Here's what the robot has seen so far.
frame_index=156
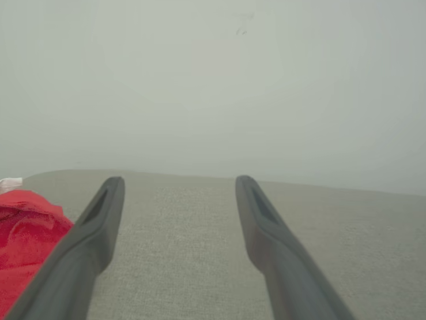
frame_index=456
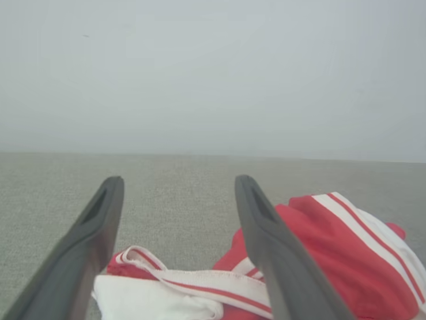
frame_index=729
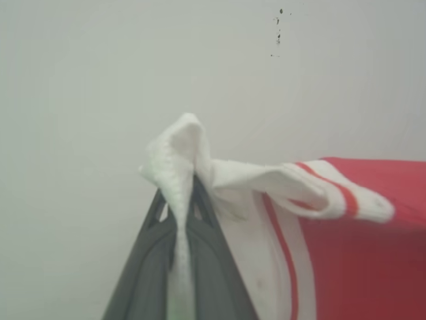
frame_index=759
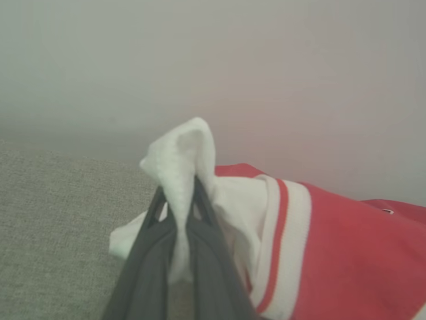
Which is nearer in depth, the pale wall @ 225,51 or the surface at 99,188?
In the depth comparison of the pale wall @ 225,51 and the surface at 99,188, the closer one is the surface at 99,188.
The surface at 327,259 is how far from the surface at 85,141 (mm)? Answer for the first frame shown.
The distance of the surface at 85,141 from the surface at 327,259 is about 580 mm.
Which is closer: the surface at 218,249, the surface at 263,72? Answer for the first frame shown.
The surface at 218,249 and the surface at 263,72 differ in depth, and the closer of them is the surface at 218,249.
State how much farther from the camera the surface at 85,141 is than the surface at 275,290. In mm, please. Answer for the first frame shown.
Relative to the surface at 275,290, the surface at 85,141 is further back by 598 mm.
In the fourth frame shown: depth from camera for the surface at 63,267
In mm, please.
Along the camera's viewing axis, the surface at 63,267 is 147 mm out.
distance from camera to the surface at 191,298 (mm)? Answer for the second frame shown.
Relative to the camera, the surface at 191,298 sits at a depth of 200 mm.
